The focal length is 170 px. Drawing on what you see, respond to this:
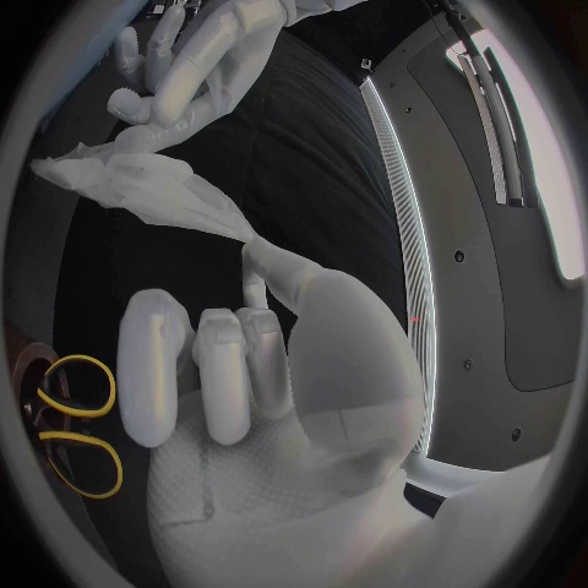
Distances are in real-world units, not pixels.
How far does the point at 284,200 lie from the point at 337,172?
473mm

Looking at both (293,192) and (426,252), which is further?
(426,252)

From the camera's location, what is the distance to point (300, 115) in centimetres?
78.4

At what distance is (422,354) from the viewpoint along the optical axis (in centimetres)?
106.1

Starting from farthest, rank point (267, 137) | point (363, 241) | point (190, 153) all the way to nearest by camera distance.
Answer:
point (363, 241) → point (267, 137) → point (190, 153)

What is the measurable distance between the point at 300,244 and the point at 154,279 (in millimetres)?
561

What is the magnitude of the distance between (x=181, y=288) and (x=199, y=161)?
0.39 m

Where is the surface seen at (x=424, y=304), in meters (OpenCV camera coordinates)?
(1.092, 0.072, 1.076)

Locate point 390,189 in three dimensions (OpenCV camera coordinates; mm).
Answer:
(984, -814, 1322)

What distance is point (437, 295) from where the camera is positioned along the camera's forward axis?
38.68 inches

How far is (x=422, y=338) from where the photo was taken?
107.4 cm

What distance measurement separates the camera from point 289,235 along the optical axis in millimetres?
675

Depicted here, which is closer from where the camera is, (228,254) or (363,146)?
(228,254)

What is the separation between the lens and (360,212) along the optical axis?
0.98 meters

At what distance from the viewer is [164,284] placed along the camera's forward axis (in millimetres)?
415

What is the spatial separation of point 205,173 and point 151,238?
0.878ft

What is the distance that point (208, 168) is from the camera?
0.51 m
